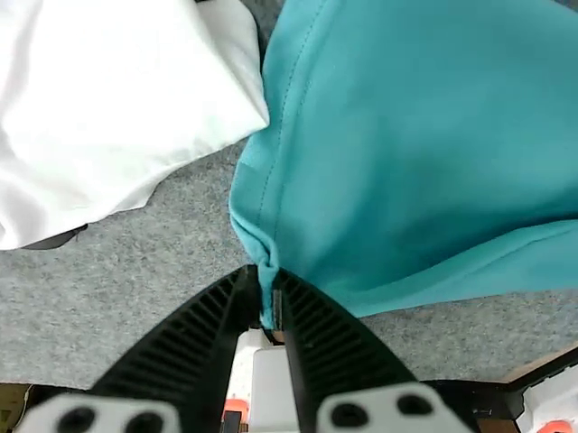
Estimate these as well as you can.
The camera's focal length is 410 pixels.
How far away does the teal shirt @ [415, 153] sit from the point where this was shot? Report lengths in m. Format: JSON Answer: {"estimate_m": 0.166}
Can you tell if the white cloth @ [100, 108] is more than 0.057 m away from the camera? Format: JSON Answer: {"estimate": true}
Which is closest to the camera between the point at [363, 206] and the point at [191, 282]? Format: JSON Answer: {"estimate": "point at [363, 206]"}
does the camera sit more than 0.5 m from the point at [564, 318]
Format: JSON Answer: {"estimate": false}
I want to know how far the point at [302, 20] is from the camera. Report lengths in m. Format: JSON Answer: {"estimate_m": 0.135}
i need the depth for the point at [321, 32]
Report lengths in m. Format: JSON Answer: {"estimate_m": 0.137}
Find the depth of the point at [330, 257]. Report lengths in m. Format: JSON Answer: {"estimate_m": 0.186}
